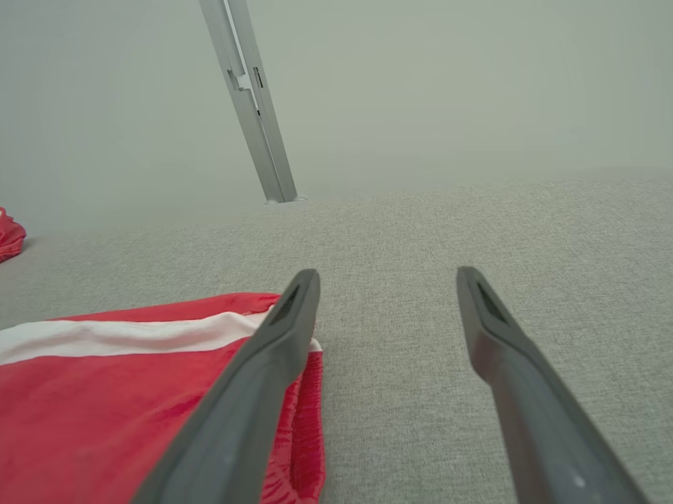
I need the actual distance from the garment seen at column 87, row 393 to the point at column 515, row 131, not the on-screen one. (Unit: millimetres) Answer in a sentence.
From the garment seen at column 87, row 393 to the point at column 515, row 131 it is 744 millimetres.
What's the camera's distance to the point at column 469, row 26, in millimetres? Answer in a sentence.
In camera coordinates, the point at column 469, row 26 has a depth of 568 millimetres.
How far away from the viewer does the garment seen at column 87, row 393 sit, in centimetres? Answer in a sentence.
The camera sees the garment seen at column 87, row 393 at a depth of 22.0 centimetres.
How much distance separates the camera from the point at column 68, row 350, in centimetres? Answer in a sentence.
The depth of the point at column 68, row 350 is 24.6 centimetres.
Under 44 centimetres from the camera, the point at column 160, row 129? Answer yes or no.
no
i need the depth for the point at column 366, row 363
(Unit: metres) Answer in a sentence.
The z-distance from the camera to the point at column 366, row 363 is 0.216 metres.
